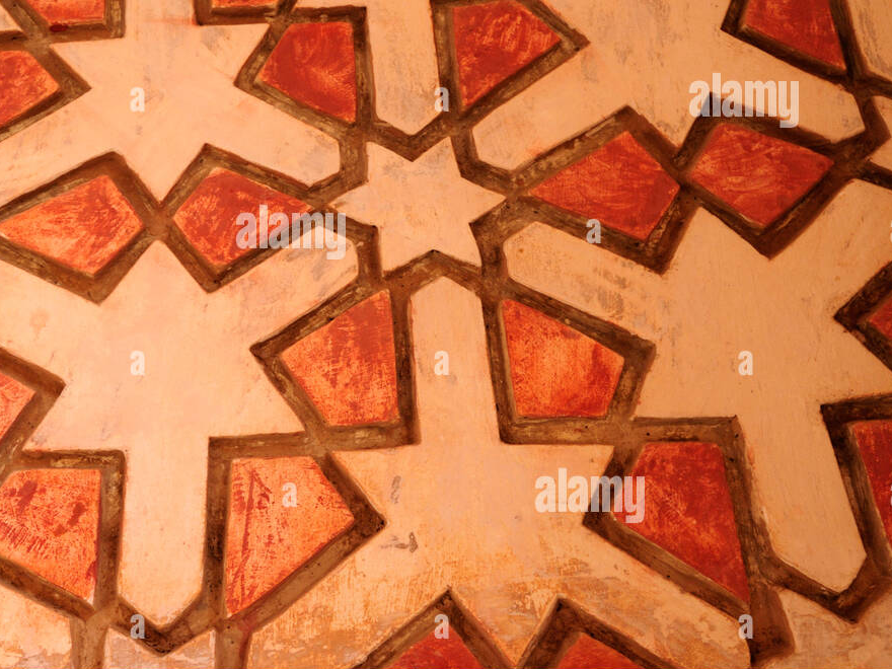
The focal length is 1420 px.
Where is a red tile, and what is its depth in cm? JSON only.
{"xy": [690, 511], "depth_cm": 79.0}
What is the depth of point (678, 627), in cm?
77.0
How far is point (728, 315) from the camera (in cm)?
82.4
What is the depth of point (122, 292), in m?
0.839
